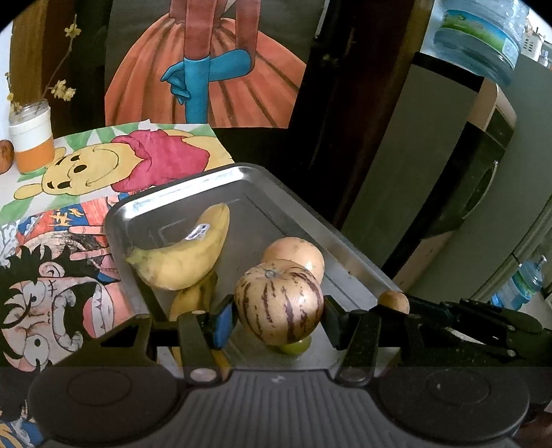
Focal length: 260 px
Input: If the camera were focused on the striped melon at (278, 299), would switching to the orange skirt mean focusing nearer?
Output: no
Input: In top-left-origin pixel coordinates, is the y of the striped melon minus the y of the orange skirt positive or negative?
Output: positive
Input: In 'the orange skirt is ___ the camera than the striped melon', which phrase, closer to or farther from, would make the sentence right?
Output: farther from
